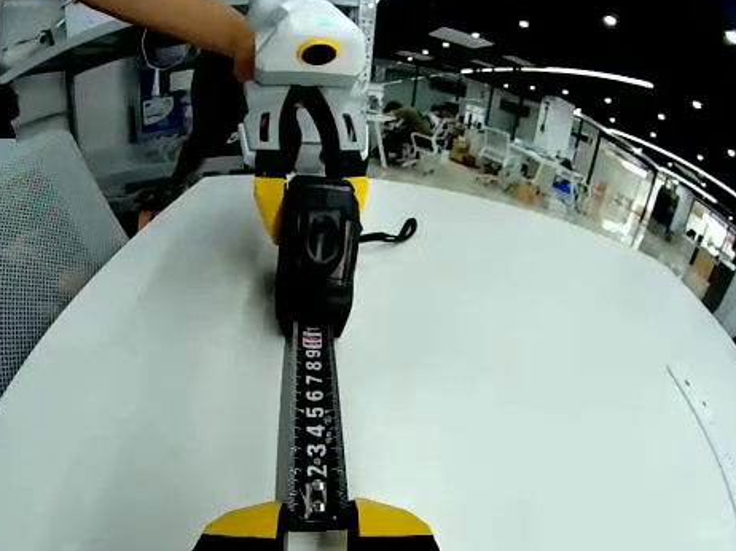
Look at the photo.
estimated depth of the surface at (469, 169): 4.173 metres
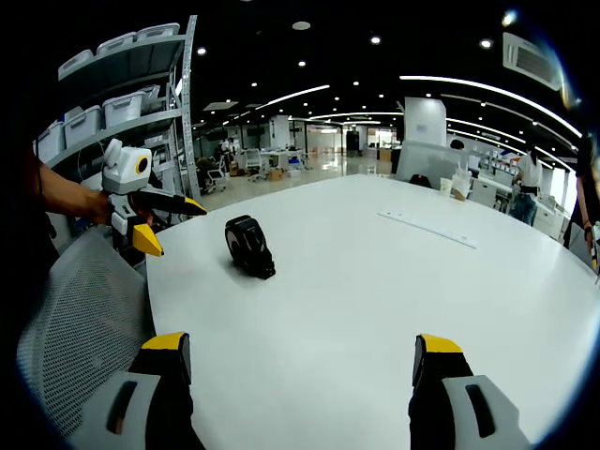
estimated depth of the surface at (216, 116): 4.305 metres
